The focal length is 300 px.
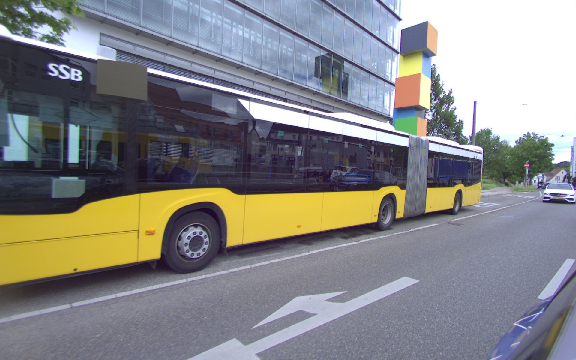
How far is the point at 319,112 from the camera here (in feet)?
20.1

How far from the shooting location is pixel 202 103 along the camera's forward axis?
4.48 meters

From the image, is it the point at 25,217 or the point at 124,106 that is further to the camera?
the point at 124,106

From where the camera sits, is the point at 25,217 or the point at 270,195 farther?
the point at 270,195

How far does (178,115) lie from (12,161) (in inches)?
88.2

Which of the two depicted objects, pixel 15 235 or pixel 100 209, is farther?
pixel 100 209

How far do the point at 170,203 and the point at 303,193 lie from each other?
2.73 metres

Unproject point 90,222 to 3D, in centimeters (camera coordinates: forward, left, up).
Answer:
(359, 234, -54)

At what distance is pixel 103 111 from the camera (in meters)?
3.69

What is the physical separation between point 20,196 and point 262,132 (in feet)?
13.3

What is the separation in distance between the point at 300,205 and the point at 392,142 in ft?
12.9

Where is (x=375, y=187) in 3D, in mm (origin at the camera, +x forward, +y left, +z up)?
(8076, -2471, -275)

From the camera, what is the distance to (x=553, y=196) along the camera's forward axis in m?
21.4

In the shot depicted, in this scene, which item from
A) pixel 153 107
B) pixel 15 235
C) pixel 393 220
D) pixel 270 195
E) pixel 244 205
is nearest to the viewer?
pixel 15 235

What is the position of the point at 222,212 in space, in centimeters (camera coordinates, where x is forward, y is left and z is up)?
(484, 100, -57)

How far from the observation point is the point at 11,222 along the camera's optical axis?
10.2 feet

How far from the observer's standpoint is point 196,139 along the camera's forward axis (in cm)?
509

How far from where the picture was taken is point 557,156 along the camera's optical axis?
48.8 m

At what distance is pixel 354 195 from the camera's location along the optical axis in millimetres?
7289

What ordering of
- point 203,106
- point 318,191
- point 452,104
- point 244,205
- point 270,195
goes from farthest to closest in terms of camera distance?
point 452,104
point 318,191
point 270,195
point 244,205
point 203,106

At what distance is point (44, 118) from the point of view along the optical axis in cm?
333

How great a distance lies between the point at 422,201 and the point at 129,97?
9395 millimetres

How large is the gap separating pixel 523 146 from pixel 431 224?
5258 centimetres
